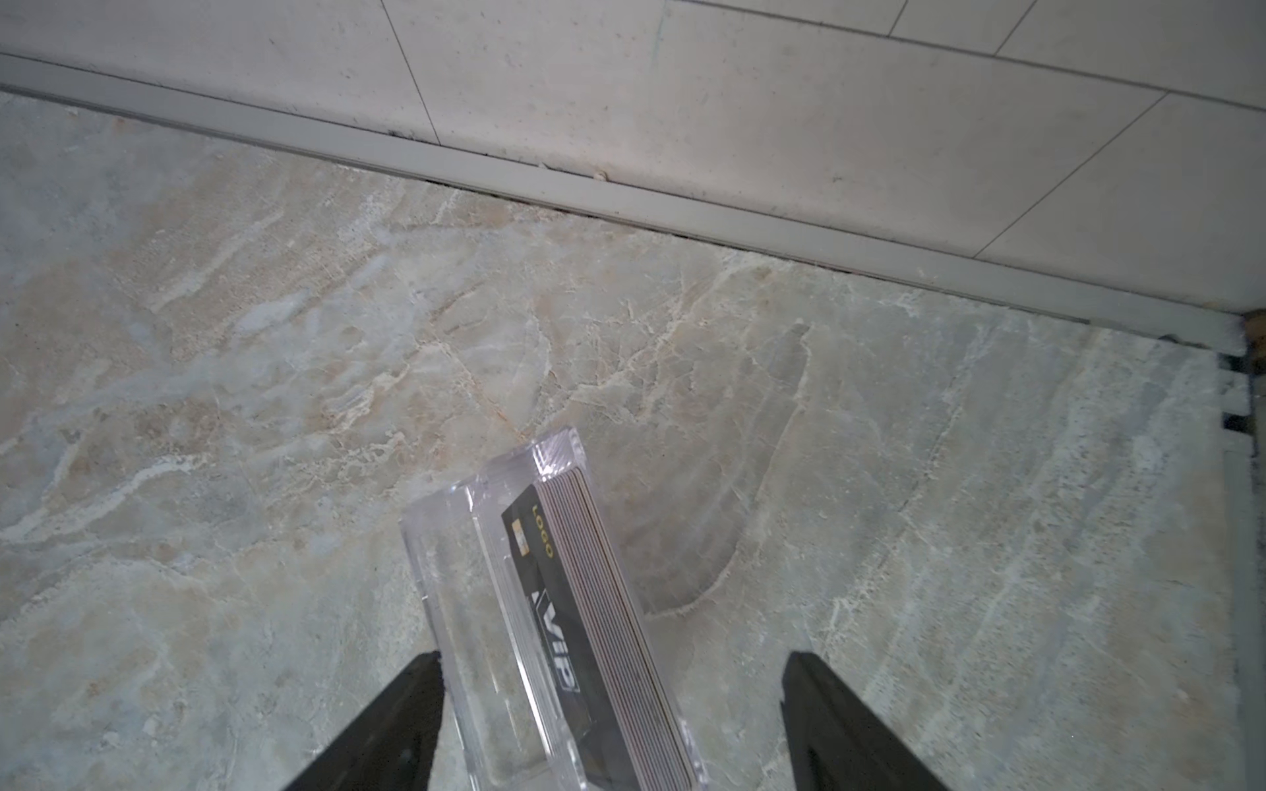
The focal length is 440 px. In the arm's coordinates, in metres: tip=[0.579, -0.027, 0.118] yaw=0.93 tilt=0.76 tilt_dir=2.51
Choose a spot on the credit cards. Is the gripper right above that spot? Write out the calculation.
Credit cards: at (558, 630)
Spot straight below the gripper: (606, 658)
Gap right in the picture ≈ -0.015 m
Gap up in the picture ≈ 0.005 m
Picture right, in the arm's axes = (cos(yaw), sin(yaw)) = (cos(0.93), sin(0.93)) = (0.598, 0.802)
Picture up, in the arm's axes = (-sin(yaw), cos(yaw)) = (-0.802, 0.598)
Move = gap right × picture right + gap up × picture up = -0.015 × (0.598, 0.802) + 0.005 × (-0.802, 0.598) = (-0.013, -0.009) m
Goal = tip + move = (0.579, -0.027) + (-0.013, -0.009) = (0.566, -0.036) m
Length of the move = √((-0.013)² + (-0.009)²) = 0.016 m
Lined up (within 0.02 m)? 0.016 < 0.02, so yes
